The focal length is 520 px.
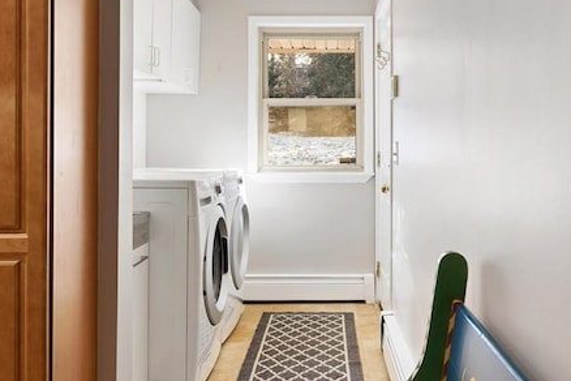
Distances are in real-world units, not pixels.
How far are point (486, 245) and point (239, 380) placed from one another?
1.88m

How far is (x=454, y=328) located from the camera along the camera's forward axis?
3.70ft

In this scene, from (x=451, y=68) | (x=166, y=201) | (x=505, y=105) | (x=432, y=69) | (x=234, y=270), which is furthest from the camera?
(x=234, y=270)

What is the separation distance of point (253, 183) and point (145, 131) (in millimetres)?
860

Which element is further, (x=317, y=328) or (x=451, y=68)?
(x=317, y=328)

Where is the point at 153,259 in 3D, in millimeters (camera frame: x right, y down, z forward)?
(-576, 297, 2382)

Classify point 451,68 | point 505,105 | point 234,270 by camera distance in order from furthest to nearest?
point 234,270 > point 451,68 > point 505,105

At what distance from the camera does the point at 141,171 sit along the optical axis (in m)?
3.11

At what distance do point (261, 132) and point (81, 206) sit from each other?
2.54 metres

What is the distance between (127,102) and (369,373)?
6.07 ft

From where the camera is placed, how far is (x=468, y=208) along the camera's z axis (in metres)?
1.26

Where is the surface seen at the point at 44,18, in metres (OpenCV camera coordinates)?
(-0.58, -0.42, 1.29)

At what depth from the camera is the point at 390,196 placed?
3.00 m

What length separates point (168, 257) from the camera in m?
2.38

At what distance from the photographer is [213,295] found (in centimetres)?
267

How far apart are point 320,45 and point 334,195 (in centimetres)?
114

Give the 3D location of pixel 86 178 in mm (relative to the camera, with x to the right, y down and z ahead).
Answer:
(-545, -37, 1495)

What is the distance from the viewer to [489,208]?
1.09m

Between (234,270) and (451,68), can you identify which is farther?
(234,270)

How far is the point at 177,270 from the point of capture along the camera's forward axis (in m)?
2.38

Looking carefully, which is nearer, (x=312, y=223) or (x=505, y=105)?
(x=505, y=105)

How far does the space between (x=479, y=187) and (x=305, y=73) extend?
2921 millimetres

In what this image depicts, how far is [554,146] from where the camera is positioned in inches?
29.8
